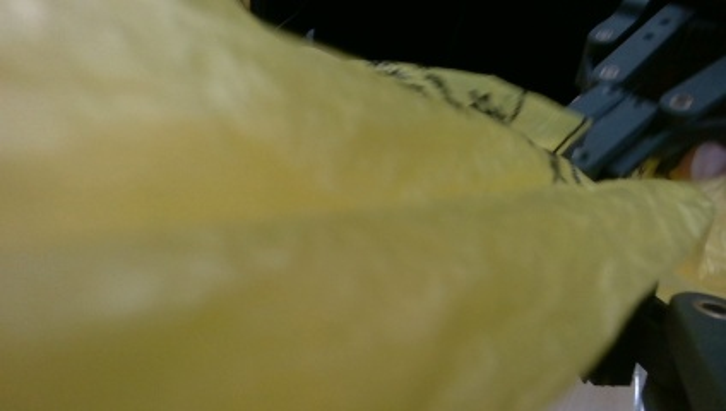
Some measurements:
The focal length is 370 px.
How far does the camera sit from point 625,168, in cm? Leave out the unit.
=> 11.5
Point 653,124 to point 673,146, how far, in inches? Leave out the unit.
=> 0.4
